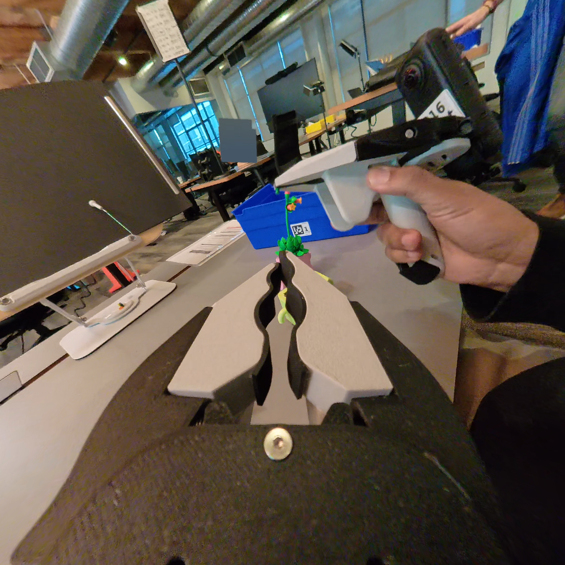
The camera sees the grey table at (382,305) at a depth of 289 mm.
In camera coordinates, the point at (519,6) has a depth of 3770 mm.
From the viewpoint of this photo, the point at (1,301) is 342 mm away.
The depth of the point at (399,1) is 4597 mm.
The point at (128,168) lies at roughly 464 mm from the camera.
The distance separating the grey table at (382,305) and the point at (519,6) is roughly 6709 mm.
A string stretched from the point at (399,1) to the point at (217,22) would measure 3553 mm.
